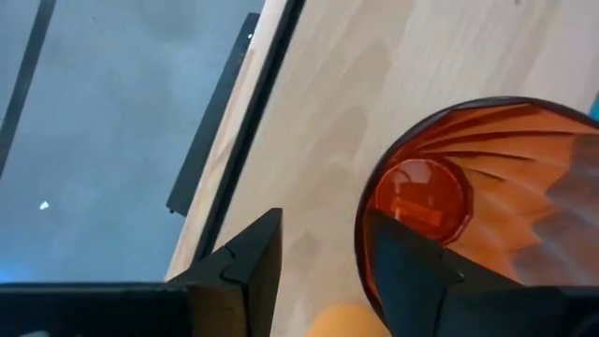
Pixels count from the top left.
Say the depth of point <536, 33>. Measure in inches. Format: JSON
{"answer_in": 7}
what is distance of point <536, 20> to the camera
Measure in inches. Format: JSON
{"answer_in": 7}
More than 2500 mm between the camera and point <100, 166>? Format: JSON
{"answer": false}
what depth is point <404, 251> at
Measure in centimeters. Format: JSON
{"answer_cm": 8}
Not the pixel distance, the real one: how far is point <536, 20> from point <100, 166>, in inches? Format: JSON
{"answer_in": 57}
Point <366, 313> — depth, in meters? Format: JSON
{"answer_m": 0.20}
